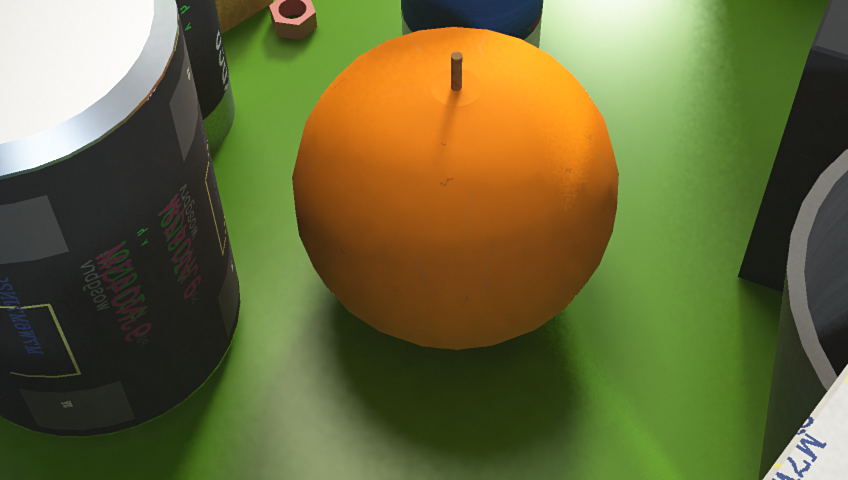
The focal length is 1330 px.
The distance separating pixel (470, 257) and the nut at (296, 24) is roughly 14 centimeters.
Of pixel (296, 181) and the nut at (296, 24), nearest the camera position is pixel (296, 181).
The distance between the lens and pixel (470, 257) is 29 centimeters.
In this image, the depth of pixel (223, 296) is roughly 33 centimeters.
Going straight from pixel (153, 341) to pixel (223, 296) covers 3 centimeters.
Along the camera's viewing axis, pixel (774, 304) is 35 centimeters out.
